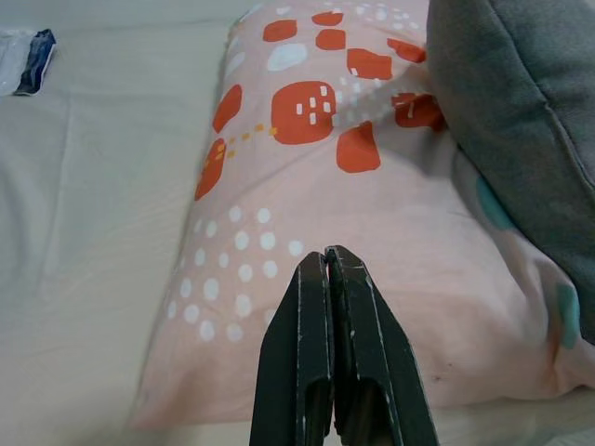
(1) Check: the spot at pixel 337,19 nearer than 400 mm to camera?
Solution: No.
(2) The spot at pixel 9,52 and the spot at pixel 358,146: which of them is farther from the lens? Tell me briefly.
Solution: Probably the spot at pixel 9,52.
(3) What is the depth value of the pink pillow at pixel 307,187, in mm? Answer in a sentence.
Solution: It's about 303 mm away.
(4) Is the spot at pixel 388,230 set back farther from the camera than the spot at pixel 90,316?
Solution: No.
(5) What distance is the spot at pixel 284,172 from the camera at, in mm? Tell me briefly.
Solution: Approximately 313 mm.
(6) What is the distance between the pink pillow at pixel 307,187 and the spot at pixel 358,146, measured point to point, in mm? Tell me briefly.
Solution: Looks like 61 mm.
(7) Checking: how far is the spot at pixel 284,172 from the spot at pixel 272,249, in mm? Tell me briefly.
Solution: ~70 mm
